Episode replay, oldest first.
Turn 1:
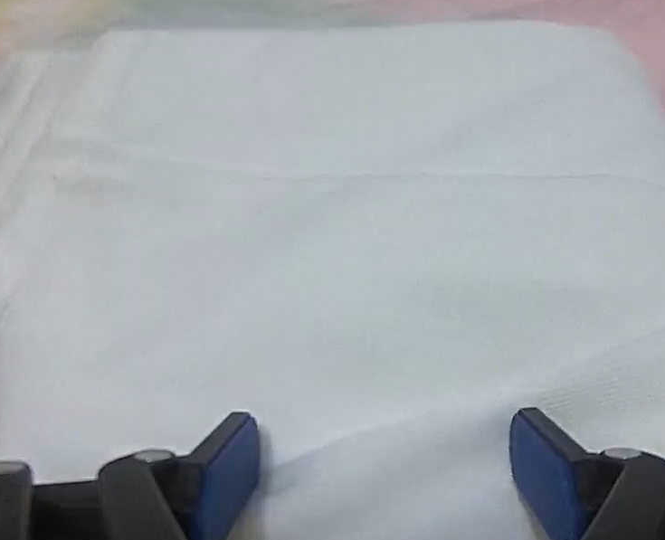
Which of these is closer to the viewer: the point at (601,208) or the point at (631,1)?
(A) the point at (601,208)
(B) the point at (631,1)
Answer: A
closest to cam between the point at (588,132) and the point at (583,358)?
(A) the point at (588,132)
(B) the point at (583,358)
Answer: B
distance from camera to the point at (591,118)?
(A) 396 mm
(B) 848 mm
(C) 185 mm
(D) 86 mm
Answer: C
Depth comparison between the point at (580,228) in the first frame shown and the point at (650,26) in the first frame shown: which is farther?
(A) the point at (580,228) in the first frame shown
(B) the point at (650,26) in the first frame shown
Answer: B
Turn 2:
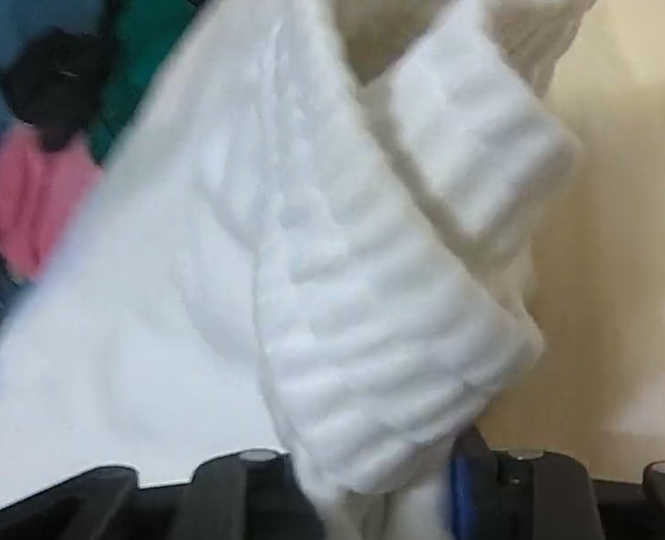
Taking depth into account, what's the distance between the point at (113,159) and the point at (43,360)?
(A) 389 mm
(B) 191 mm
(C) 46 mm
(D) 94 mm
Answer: B
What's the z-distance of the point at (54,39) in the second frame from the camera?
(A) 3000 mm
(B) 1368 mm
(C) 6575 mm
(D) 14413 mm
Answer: B
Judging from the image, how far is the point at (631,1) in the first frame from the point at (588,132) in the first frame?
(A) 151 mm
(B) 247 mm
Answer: B
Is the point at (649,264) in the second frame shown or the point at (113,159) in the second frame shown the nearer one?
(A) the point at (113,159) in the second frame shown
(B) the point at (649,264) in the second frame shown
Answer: B
